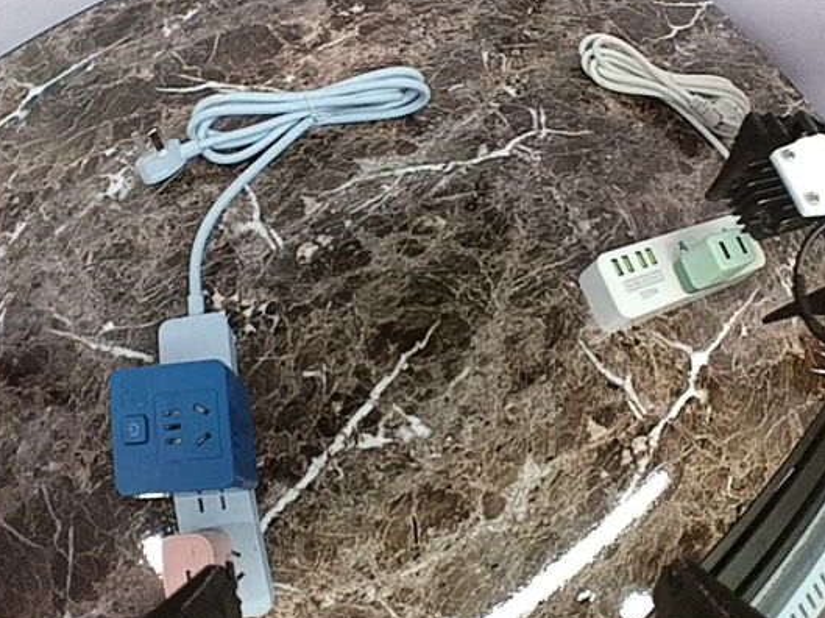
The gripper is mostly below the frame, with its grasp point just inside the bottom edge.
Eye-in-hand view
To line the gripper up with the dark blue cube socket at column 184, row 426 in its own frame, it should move 12 cm left and 5 cm down.
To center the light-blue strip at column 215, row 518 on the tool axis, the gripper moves 12 cm left and 12 cm down.
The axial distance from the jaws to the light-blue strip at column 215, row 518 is 13 cm.
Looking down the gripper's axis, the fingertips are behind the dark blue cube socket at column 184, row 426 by 11 cm.
